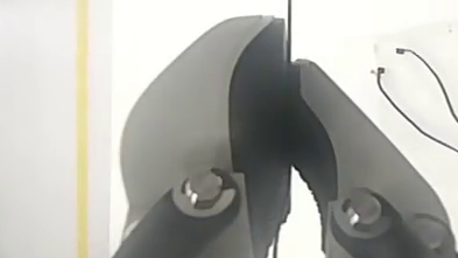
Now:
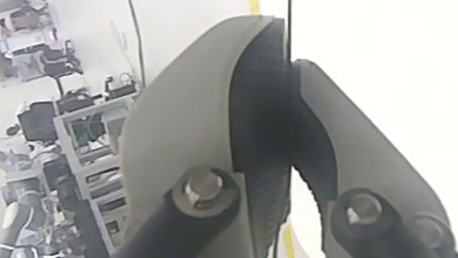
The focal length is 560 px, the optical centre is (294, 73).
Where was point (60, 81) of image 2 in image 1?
out of view
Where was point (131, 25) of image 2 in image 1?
out of view
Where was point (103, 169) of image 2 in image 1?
out of view
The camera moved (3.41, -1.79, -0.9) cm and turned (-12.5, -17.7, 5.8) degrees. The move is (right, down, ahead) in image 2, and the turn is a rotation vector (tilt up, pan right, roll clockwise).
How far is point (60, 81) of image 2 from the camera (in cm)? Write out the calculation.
Match in image 1: out of view, so can't triangulate
Depth by eye ≈ 638.9 cm
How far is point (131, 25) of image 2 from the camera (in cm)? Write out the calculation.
Match in image 1: out of view, so can't triangulate
Depth by eye ≈ 472.7 cm
